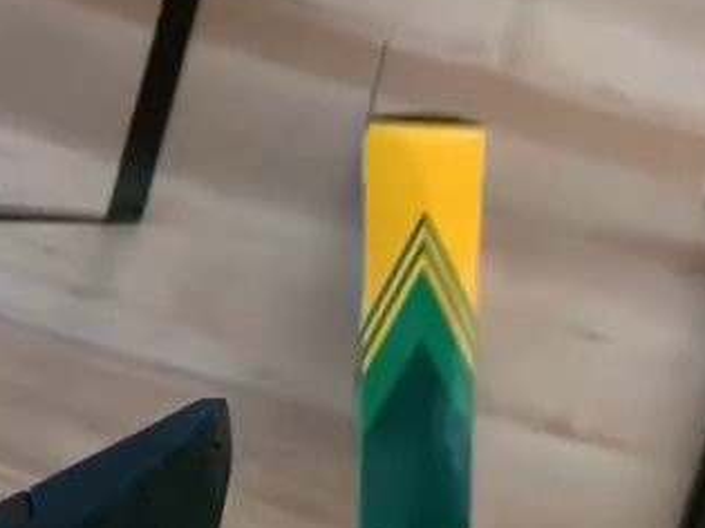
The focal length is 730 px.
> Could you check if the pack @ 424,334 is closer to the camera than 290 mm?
Yes
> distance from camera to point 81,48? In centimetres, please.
24 cm
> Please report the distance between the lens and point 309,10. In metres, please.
0.24 m
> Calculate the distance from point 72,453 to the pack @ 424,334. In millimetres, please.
143 mm
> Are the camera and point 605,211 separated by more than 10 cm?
Yes
